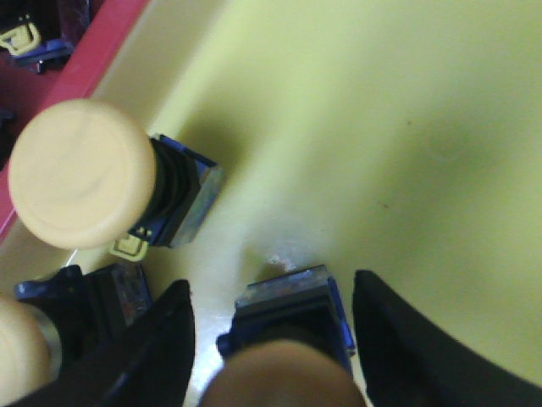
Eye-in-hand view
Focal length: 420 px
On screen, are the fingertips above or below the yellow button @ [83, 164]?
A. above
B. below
B
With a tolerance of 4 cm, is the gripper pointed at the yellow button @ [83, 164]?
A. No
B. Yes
A
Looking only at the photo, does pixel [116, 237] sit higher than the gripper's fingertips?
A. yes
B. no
A
